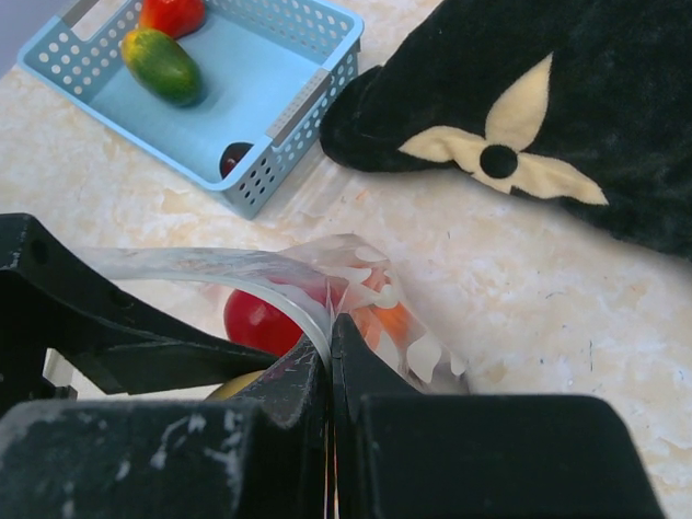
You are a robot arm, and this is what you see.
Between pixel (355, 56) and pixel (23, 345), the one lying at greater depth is pixel (355, 56).
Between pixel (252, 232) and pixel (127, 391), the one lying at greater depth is pixel (252, 232).
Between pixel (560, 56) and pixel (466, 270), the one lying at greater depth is pixel (466, 270).
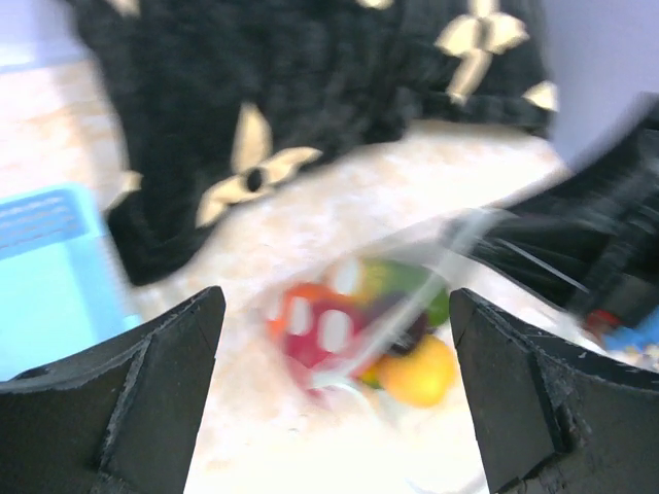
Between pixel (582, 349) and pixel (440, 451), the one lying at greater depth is pixel (440, 451).
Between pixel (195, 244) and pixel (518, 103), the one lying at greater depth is pixel (518, 103).
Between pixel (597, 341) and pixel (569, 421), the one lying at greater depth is pixel (597, 341).
